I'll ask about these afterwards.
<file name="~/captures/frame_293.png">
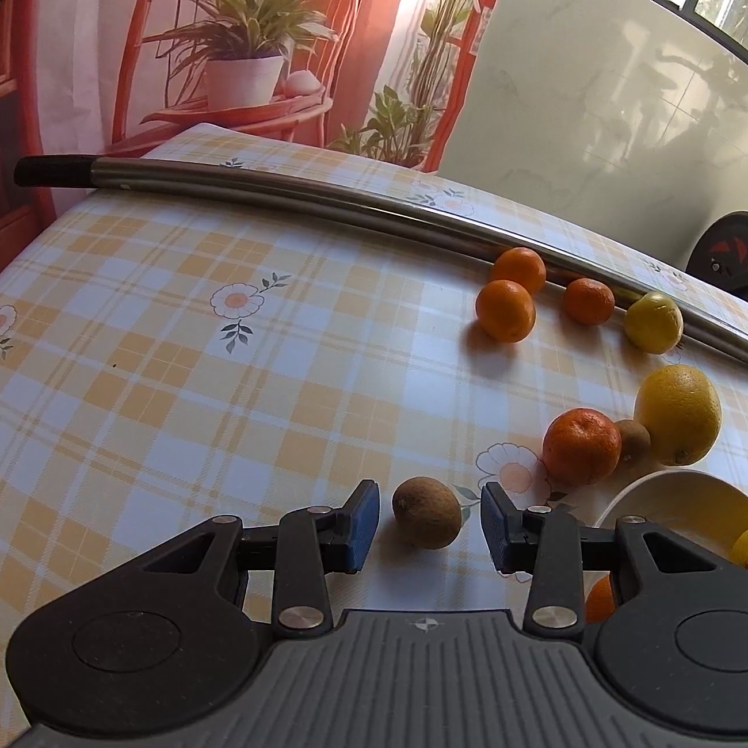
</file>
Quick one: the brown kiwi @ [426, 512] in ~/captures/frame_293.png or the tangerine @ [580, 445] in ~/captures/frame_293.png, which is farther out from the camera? The tangerine.
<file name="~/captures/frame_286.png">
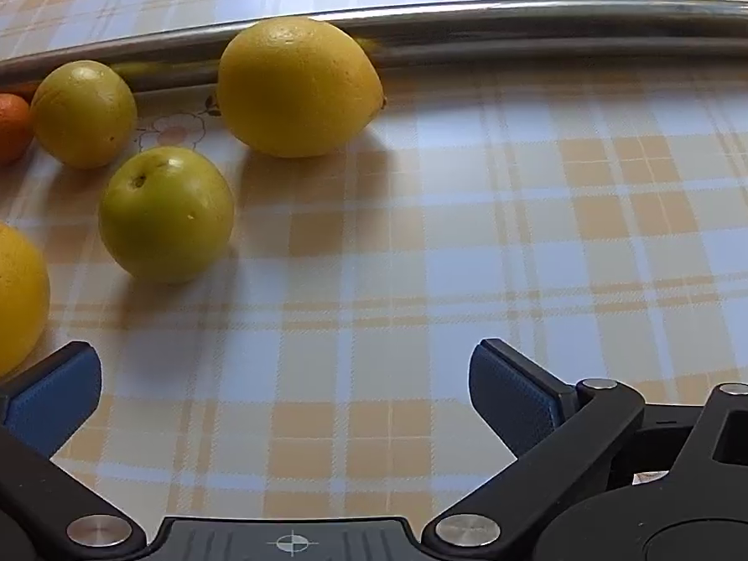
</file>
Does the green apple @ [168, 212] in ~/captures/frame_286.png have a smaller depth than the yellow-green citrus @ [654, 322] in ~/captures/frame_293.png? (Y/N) Y.
